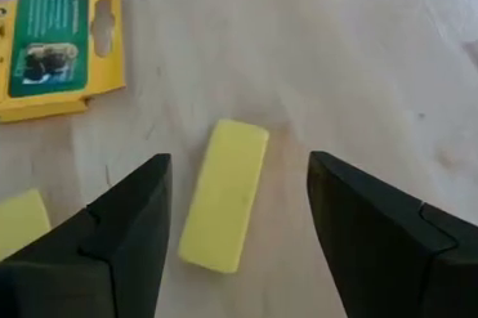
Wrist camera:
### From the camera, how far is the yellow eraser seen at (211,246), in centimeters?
15.2 centimeters.

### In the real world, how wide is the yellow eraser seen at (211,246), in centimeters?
2.3 centimeters.

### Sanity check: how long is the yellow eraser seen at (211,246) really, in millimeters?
57 millimeters.

